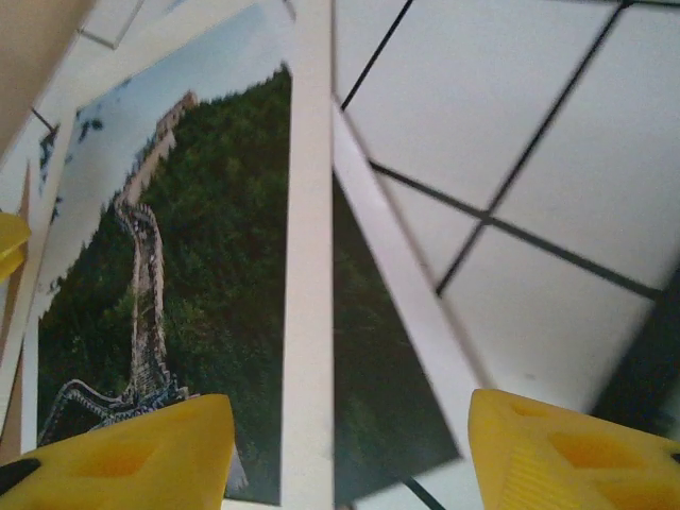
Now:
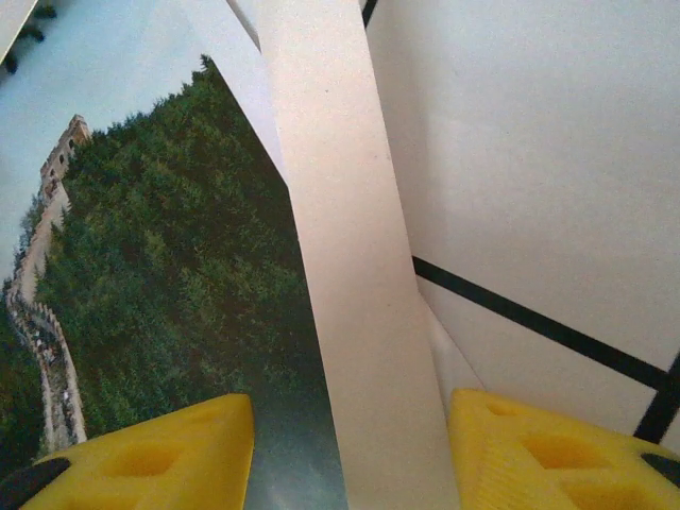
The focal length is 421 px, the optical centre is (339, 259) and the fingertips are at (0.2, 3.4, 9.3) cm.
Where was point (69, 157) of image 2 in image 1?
[180, 116]
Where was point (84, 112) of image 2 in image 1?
[196, 87]
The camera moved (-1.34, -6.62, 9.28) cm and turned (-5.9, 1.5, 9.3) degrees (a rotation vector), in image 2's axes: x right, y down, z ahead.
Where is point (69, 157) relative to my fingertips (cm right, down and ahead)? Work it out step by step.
Same point in image 1: (180, 116)
Lens distortion: small
With the camera's turn undone = (180, 116) rotated by (5.9, -1.5, -9.3) degrees = (135, 94)
Parallax in x = 135 − 69 = 66 px
Pixels from centre = 135 − 339 = -204 px
Depth = (focal length × move right − pixels from centre × move ahead) / parallax = (421 × (-1.34) − (-204) × 9.28) / 66 = (-564.14 − (-1893.12)) / 66 = 1328.98 / 66 = 20.1 cm
Right of the camera = (x − centre x) × depth / focal length = (69 − 339) × 20.1 / 421 = -12.9 cm
Down from the camera = (y − centre y) × depth / focal length = (157 − 259) × 20.1 / 421 = -4.9 cm
Offset = (right, down, depth) − fingertips = (-12.9, -4.9, 20.1) − (0.2, 3.4, 9.3) = (-13.1, -8.3, 10.8) cm
Between the fingers? no
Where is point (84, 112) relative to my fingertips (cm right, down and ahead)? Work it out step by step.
Same point in image 1: (196, 87)
Lens distortion: small
With the camera's turn undone = (196, 87) rotated by (5.9, -1.5, -9.3) degrees = (145, 60)
Parallax in x = 145 − 84 = 61 px
Pixels from centre = 145 − 339 = -194 px
Depth = (focal length × move right − pixels from centre × move ahead) / parallax = (421 × (-1.34) − (-194) × 9.28) / 61 = (-564.14 − (-1800.32)) / 61 = 1236.18 / 61 = 20.3 cm
Right of the camera ≈ -12.5 cm
Down from the camera ≈ -7.2 cm
Offset = (right, down, depth) − fingertips = (-12.5, -7.2, 20.3) − (0.2, 3.4, 9.3) = (-12.7, -10.6, 11.0) cm
Between the fingers? no
